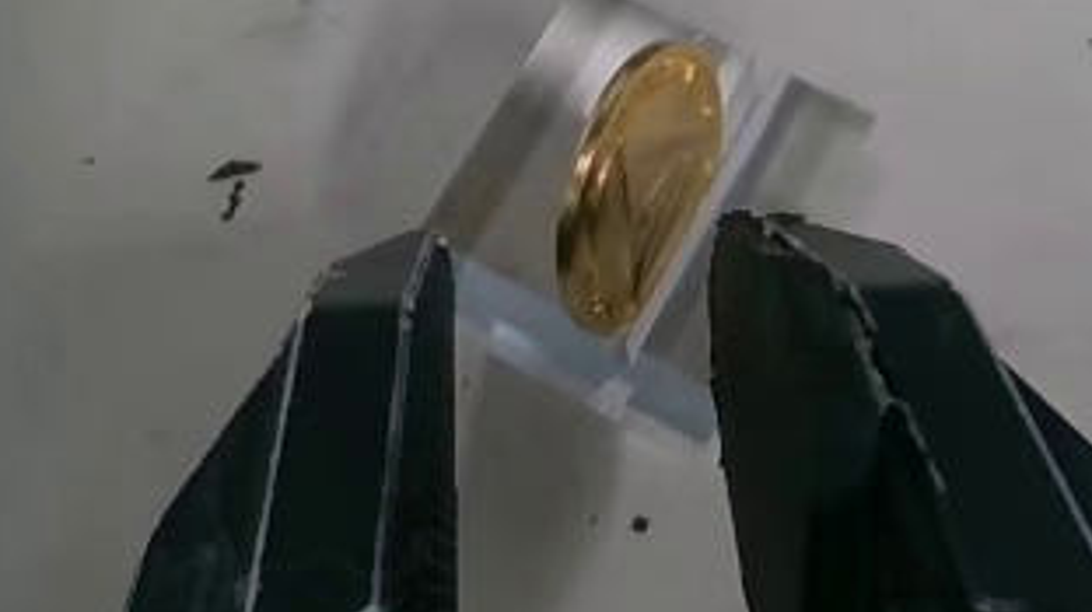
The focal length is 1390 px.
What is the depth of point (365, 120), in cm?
12.8
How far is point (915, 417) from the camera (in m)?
0.069
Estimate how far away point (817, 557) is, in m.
0.074
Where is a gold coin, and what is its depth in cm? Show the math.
Position in the image: (649, 152)
Endpoints: (569, 310), (699, 51)
Size in the image = sqrt((699 - 569)**2 + (310 - 51)**2) = 290 px
Physical size ~ 2.4 cm
Depth = focal length * physical size / size in the image = 1390 * 2.4 / 290 = 11.5 cm
